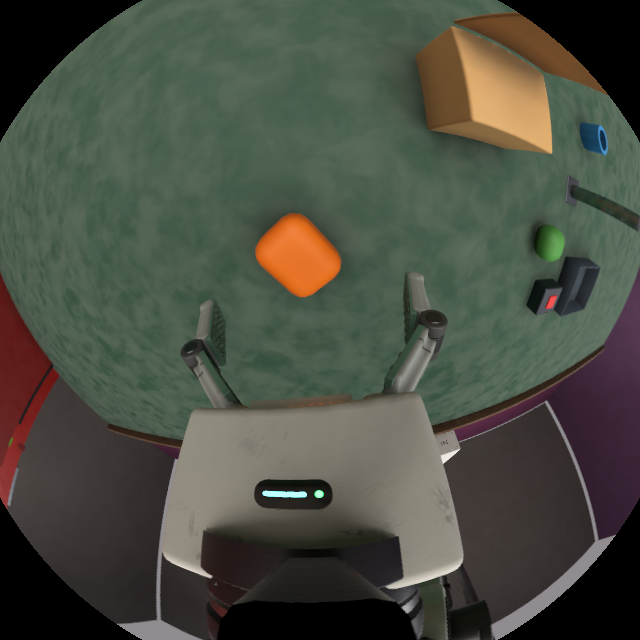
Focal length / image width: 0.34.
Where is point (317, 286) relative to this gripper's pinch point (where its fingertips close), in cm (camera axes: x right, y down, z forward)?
(0.5, -1.7, 6.1)

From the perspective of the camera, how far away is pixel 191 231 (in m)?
0.21

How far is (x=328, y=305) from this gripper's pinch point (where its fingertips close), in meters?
0.13

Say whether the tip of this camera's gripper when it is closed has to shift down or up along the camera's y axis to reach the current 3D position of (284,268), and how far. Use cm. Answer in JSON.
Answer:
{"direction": "up", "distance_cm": 3.2}

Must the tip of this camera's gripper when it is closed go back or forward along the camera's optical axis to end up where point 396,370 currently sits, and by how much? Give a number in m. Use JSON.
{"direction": "back", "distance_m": 0.075}

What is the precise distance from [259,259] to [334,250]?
73 millimetres

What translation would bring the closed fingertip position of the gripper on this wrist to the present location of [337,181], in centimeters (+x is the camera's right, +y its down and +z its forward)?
(2.5, -12.3, 3.4)

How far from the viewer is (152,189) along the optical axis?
171mm

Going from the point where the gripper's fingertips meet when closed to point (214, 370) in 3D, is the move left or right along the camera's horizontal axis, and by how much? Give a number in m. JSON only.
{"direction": "left", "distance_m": 0.042}

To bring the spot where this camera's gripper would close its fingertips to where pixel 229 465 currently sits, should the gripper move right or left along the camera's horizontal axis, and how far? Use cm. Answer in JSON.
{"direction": "left", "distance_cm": 1.7}

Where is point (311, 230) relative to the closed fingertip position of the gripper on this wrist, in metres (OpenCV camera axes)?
(0.000, -0.065, 0.031)

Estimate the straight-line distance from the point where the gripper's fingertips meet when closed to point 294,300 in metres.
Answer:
0.12

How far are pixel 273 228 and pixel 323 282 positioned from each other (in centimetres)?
7.2

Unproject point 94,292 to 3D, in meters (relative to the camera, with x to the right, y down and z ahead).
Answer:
(-0.396, -0.048, 0.240)

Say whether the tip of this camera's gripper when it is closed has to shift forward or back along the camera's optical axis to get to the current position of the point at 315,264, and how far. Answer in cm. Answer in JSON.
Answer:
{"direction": "forward", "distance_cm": 4.3}

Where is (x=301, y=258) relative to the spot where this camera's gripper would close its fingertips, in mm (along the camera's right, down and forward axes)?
(-9, -40, 39)

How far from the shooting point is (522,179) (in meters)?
0.16

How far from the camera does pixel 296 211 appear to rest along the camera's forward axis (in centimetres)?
20.9

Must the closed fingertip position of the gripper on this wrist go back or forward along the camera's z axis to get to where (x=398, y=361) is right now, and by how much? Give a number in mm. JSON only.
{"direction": "back", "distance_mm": 71}

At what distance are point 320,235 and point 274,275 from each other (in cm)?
5.9
